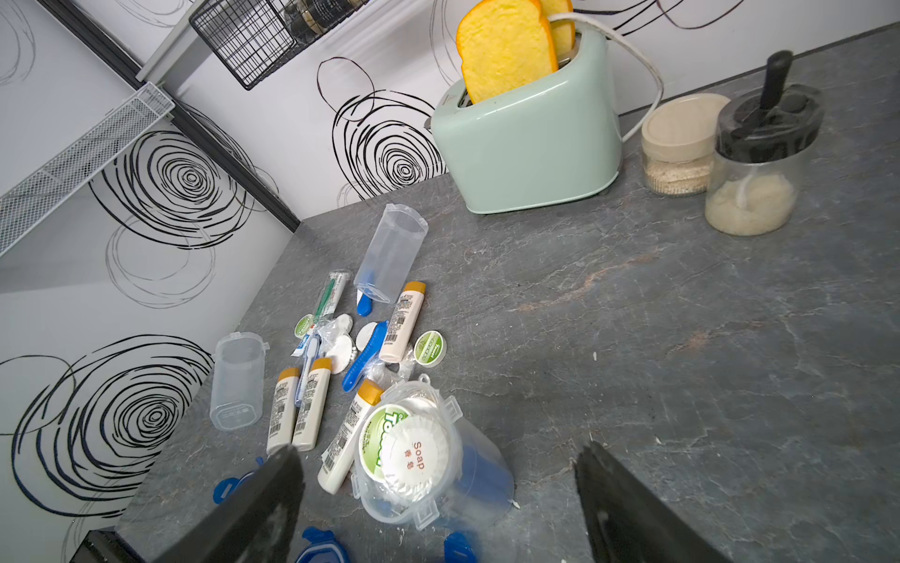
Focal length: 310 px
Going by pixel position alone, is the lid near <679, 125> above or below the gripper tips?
above

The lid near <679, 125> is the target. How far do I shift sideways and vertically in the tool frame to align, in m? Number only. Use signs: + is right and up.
(0.249, 0.076)

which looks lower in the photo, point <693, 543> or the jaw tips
point <693, 543>

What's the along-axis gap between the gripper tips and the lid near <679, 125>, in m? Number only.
0.303

